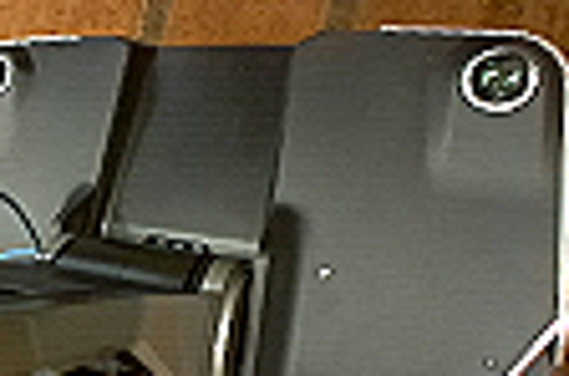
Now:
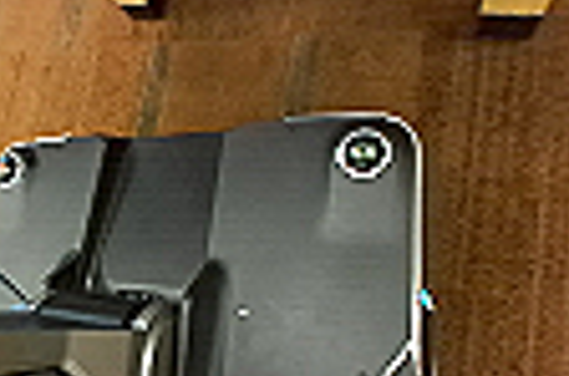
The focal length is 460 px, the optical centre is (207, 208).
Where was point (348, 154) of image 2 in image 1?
[474, 81]
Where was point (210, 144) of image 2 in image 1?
[274, 58]
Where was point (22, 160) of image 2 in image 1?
[13, 62]
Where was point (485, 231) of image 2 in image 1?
hidden
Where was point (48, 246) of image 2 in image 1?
[51, 176]
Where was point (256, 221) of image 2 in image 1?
[344, 158]
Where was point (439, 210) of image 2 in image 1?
hidden
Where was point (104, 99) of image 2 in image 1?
[101, 7]
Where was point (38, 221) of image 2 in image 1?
[35, 143]
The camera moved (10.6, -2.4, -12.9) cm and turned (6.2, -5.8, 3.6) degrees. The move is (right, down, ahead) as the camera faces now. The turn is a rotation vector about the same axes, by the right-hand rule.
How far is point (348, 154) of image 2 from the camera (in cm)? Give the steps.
In image 1: (474, 81)
Lens distortion: small
With the camera's turn undone = (474, 81) rotated by (-6.2, 5.8, -3.6) degrees = (524, 108)
Disparity in x = 524 - 348 = 176 px
Pixels from centre = 524 - 207 = 317 px
Depth = (focal length × move right - pixels from centre × move ahead) / disparity = (460 × 10.6 - 317 × (-12.9)) / 176 = (4876 - (-4089.3)) / 176 = 8965.3 / 176 = 50.9 cm
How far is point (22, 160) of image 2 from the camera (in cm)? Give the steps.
In image 1: (13, 62)
Lens distortion: small
With the camera's turn undone = (13, 62) rotated by (-6.2, 5.8, -3.6) degrees = (63, 130)
Disparity in x = 63 - 22 = 41 px
Pixels from centre = 63 - 207 = -144 px
Depth = (focal length × move right - pixels from centre × move ahead) / disparity = (460 × 10.6 - (-144) × (-12.9)) / 41 = (4876 - 1857.6) / 41 = 3018.4 / 41 = 73.6 cm
